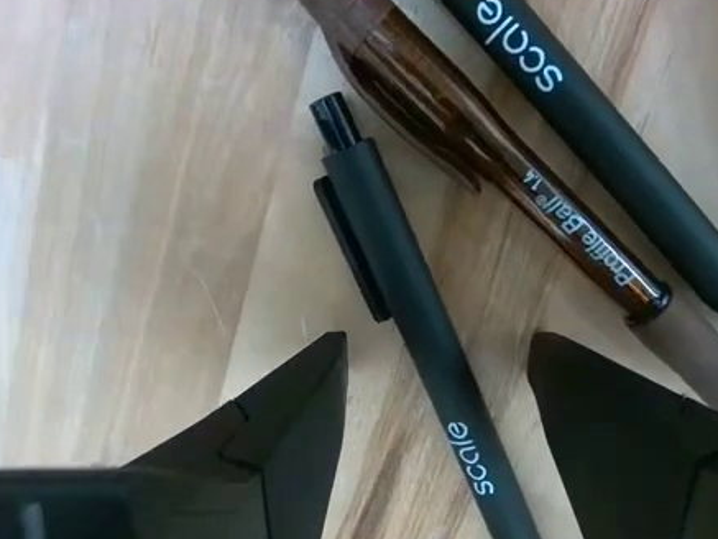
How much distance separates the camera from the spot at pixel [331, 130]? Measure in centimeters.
9.2 centimeters
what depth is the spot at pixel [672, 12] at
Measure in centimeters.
8.3 centimeters
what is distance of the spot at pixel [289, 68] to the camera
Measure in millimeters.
91 millimeters
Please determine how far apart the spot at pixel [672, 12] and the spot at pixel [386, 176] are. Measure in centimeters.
5.4 centimeters
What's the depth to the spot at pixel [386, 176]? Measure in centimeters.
9.4 centimeters
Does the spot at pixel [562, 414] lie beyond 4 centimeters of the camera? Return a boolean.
true
